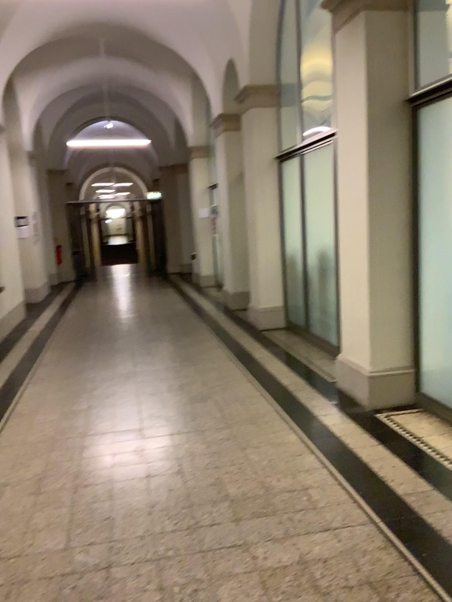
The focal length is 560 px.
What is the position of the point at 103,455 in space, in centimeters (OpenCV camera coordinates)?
(-77, 97, 353)

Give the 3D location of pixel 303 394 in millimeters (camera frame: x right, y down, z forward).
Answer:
(620, 749, 4484)

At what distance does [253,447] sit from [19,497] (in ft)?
4.57

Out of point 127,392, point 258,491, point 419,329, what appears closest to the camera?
point 258,491

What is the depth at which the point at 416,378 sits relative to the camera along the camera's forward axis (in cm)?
424

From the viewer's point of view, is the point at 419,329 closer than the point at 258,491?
No

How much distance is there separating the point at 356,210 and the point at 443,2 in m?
1.47

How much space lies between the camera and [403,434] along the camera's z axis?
362 cm

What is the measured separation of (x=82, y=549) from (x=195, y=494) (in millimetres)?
660

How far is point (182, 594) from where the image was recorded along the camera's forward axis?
2.19m

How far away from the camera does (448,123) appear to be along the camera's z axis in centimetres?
380

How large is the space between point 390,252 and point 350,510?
6.45ft

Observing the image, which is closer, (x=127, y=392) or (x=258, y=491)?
(x=258, y=491)

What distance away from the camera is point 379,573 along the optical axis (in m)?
2.23

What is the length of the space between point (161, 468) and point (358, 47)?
3182 millimetres

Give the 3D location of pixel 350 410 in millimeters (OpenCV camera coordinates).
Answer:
(908, 796, 4078)

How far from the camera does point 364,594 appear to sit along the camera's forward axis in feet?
6.95

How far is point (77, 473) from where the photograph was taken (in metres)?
3.29

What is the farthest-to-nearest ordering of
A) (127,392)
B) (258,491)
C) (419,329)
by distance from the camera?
(127,392)
(419,329)
(258,491)

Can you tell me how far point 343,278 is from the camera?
15.1 ft

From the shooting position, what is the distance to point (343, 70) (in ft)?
13.9

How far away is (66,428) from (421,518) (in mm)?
2497
